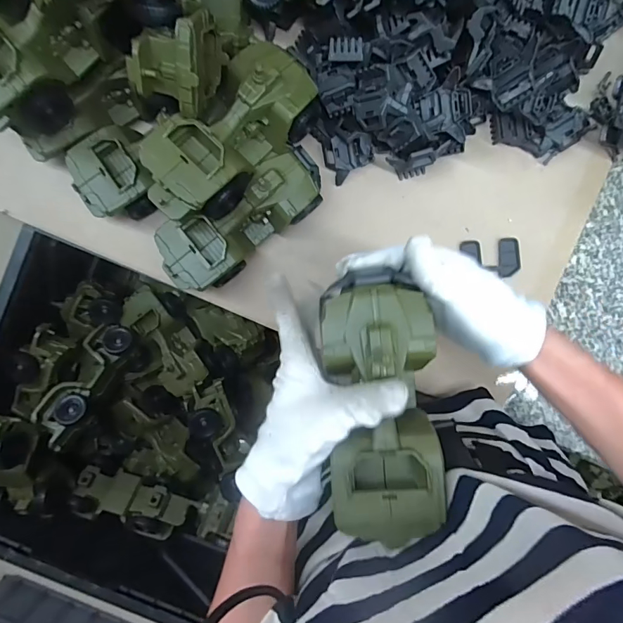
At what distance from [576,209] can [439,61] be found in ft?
0.769

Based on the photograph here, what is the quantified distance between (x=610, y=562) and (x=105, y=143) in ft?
1.688

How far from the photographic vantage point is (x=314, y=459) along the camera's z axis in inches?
11.52

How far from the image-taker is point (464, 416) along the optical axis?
1.478ft

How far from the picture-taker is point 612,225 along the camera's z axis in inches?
19.64

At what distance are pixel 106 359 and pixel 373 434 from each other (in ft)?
1.568

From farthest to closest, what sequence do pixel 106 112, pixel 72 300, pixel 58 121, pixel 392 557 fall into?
pixel 72 300, pixel 106 112, pixel 58 121, pixel 392 557

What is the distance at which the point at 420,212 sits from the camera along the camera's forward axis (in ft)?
1.652

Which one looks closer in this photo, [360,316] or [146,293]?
[360,316]

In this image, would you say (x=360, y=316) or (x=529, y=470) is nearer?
(x=360, y=316)

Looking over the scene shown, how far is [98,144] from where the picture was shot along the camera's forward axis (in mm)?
434

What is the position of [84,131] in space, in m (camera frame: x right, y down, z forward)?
(-0.239, -0.190, 0.446)

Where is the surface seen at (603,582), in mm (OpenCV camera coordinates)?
(123, 114, 179)

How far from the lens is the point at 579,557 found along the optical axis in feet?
0.648

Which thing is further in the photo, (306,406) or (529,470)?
(529,470)

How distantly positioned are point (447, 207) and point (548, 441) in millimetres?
276

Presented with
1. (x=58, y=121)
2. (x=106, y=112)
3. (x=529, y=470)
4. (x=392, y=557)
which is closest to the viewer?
(x=392, y=557)

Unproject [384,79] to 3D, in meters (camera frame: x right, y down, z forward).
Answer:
(0.072, -0.227, 0.416)

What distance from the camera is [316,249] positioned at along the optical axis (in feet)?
1.711

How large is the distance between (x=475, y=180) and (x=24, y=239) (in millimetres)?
572

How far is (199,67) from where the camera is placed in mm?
360

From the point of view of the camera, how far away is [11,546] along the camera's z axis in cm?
56.1

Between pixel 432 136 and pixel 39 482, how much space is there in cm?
68.5
